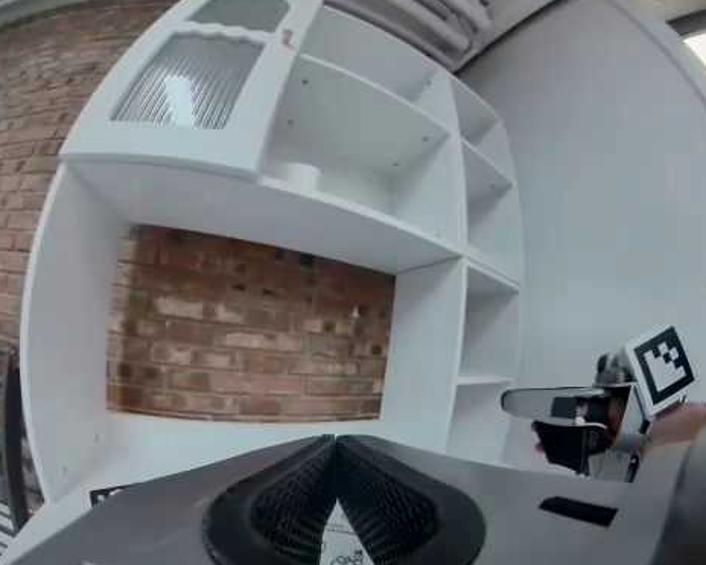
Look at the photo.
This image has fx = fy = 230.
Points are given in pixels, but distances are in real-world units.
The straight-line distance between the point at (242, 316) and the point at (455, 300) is 50 cm.
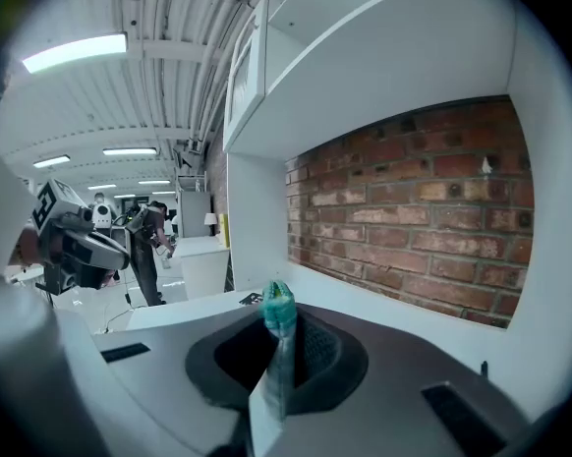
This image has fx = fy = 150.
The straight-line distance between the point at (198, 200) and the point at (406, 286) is 280 cm.
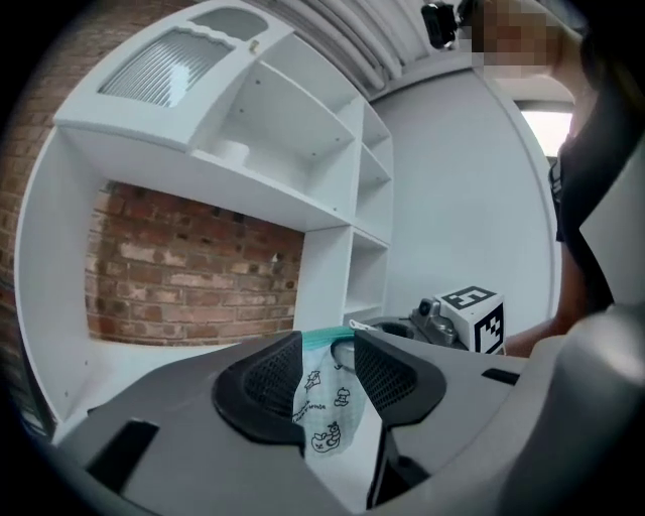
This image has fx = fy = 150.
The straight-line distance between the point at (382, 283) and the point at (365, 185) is 50 cm.
